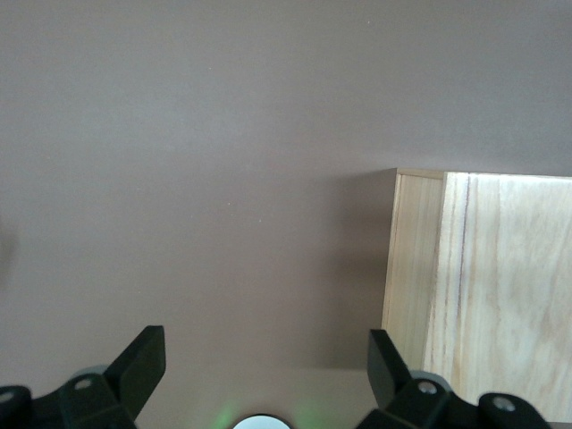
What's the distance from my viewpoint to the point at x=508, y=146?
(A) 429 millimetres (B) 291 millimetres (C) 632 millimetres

C

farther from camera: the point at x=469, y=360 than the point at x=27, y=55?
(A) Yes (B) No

B

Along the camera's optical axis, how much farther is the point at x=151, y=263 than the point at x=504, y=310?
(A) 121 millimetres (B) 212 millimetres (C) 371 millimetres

B

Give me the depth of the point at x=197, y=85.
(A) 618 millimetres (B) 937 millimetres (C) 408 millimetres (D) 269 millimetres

A

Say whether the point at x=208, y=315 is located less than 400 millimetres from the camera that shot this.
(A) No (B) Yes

A

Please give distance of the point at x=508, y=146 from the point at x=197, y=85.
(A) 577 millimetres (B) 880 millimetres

A

